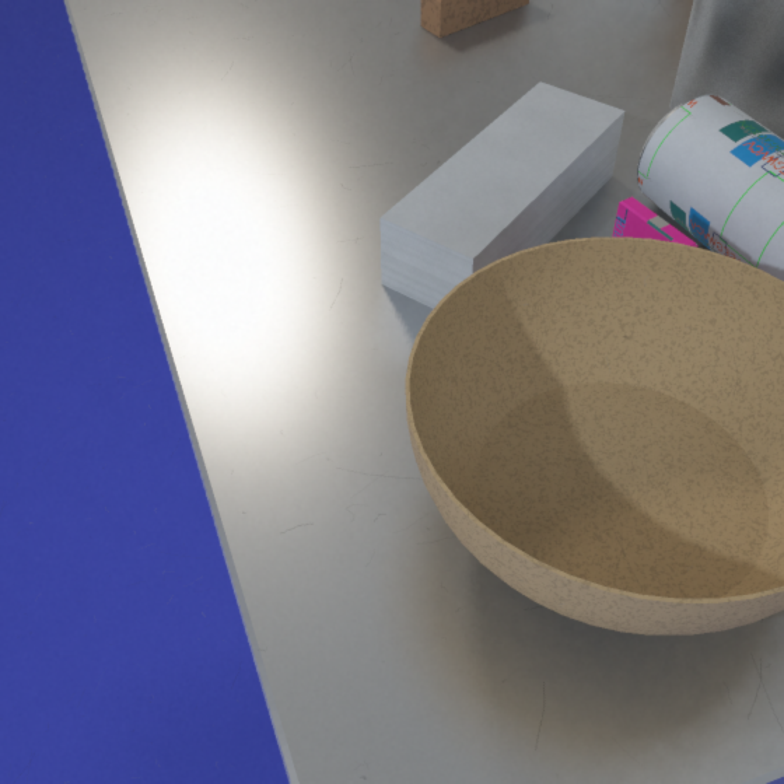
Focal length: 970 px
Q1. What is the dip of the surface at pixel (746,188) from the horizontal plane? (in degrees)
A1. ~44°.

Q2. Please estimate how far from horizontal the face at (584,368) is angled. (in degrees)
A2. ~46°.

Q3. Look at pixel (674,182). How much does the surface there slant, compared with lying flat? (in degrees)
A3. ~80°.

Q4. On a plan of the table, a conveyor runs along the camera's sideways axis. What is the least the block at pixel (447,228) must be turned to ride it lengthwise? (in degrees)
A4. ~54°.

